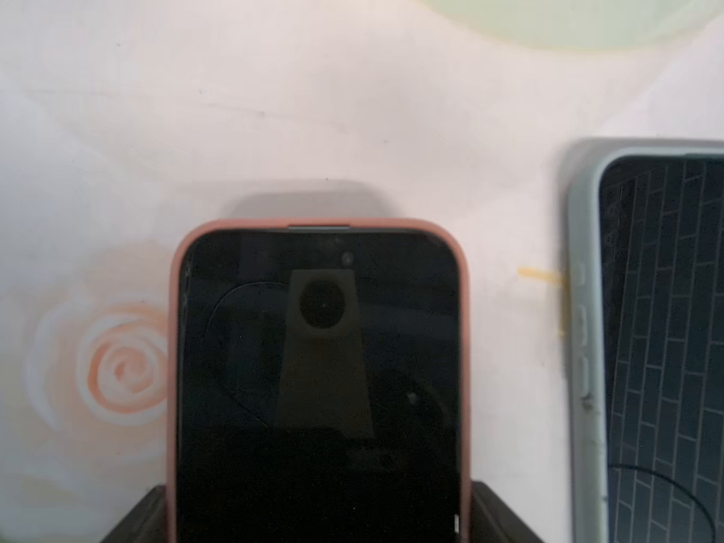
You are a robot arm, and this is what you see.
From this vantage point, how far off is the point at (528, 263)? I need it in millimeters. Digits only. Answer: 121
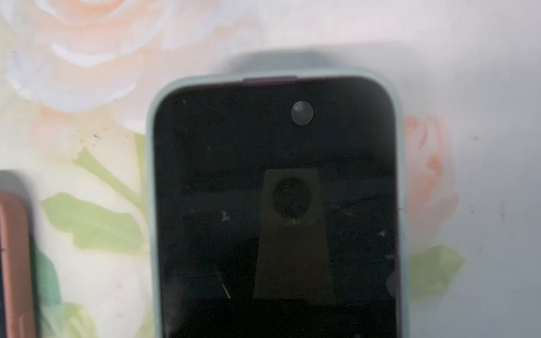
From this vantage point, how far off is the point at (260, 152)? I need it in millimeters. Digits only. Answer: 81
